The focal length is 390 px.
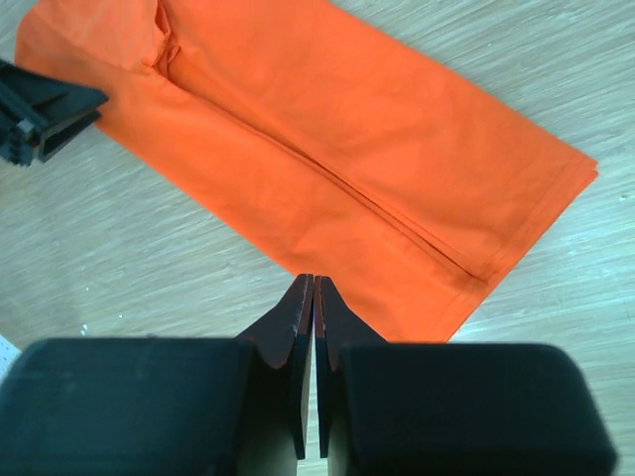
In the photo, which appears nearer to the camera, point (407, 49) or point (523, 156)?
point (523, 156)

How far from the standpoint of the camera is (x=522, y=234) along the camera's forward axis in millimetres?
298

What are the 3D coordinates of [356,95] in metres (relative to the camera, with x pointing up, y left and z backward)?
(0.122, -0.032, -0.333)

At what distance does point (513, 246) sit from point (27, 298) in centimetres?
59.7

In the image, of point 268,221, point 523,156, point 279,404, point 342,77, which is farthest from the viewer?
point 268,221

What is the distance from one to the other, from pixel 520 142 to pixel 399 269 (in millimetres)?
137

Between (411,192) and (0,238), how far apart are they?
1.812 ft

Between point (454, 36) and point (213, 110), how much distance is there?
224 mm

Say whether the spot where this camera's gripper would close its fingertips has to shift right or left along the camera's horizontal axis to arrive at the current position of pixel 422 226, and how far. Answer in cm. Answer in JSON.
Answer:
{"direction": "right", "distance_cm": 8.8}

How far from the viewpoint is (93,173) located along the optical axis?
453mm

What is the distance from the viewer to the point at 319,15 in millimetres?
334

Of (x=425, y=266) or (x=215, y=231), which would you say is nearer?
(x=425, y=266)

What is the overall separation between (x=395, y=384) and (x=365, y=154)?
0.316 m

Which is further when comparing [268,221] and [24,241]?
[24,241]

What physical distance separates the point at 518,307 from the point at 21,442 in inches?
13.47

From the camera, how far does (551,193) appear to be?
0.935ft

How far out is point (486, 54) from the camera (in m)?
0.298

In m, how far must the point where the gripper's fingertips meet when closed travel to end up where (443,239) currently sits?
0.198

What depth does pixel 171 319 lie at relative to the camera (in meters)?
0.441

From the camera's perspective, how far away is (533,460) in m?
0.029

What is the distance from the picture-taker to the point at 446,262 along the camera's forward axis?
0.317 meters

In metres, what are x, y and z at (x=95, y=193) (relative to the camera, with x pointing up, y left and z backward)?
(0.052, 0.264, -0.456)

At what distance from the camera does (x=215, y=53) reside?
0.367 metres

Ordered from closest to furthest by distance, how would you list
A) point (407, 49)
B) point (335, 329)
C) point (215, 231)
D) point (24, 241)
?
point (335, 329) → point (407, 49) → point (215, 231) → point (24, 241)

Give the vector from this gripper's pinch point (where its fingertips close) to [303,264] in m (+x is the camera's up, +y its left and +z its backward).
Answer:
(-0.007, 0.012, -0.222)

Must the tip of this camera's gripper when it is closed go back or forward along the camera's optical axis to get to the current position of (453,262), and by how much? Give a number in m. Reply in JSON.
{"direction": "forward", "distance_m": 0.167}

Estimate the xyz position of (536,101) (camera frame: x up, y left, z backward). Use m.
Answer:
(0.103, -0.164, -0.291)
